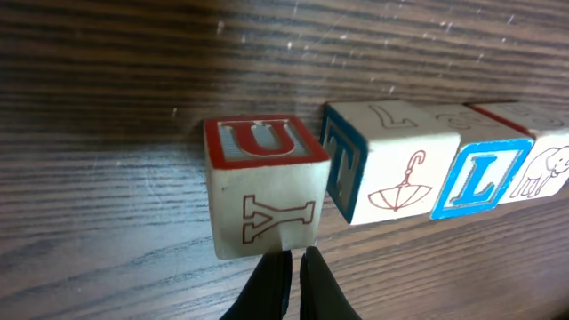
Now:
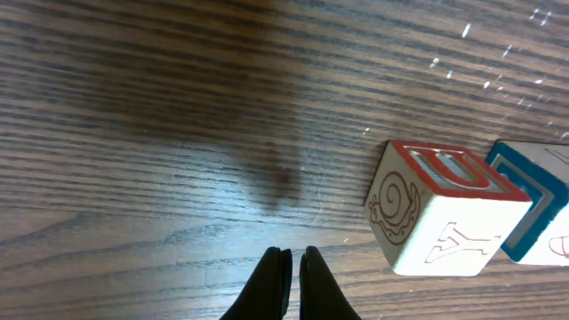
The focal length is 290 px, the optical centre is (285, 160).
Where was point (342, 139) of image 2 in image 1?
[151, 124]
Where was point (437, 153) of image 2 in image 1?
[256, 124]
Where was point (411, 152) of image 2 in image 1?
[223, 128]
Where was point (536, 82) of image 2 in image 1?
[341, 37]
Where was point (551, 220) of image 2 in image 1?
[362, 176]
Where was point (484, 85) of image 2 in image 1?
[288, 46]
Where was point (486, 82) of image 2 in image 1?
[288, 42]
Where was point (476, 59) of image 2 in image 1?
[267, 19]
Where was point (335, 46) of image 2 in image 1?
[91, 20]
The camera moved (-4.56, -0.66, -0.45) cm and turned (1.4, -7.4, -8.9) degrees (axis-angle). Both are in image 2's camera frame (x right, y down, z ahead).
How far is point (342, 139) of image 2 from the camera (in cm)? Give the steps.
Same point in image 1: (151, 124)
Lens distortion: small
Corrected for the turn = (151, 124) rotated by (-1.4, 7.4, 8.9) degrees = (200, 116)
Shift in x = 200 - 342 = -142 px
Pixels from centre = 200 - 285 = -85 px
Depth = (focal length * move right - pixels from centre * move ahead) / shift = (290 * (-4.56) - (-85) * (-0.45)) / (-142) = (-1322.4 - 38.25) / (-142) = -1360.65 / (-142) = 9.6 cm
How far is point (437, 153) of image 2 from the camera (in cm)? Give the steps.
Same point in image 1: (256, 124)
Lens distortion: small
Corrected for the turn = (256, 124) rotated by (-1.4, 7.4, 8.9) degrees = (299, 130)
Shift in x = 299 - 437 = -138 px
Pixels from centre = 299 - 285 = 14 px
Depth = (focal length * move right - pixels from centre * move ahead) / shift = (290 * (-4.56) - 14 * (-0.45)) / (-138) = (-1322.4 - (-6.3)) / (-138) = -1316.1 / (-138) = 9.5 cm
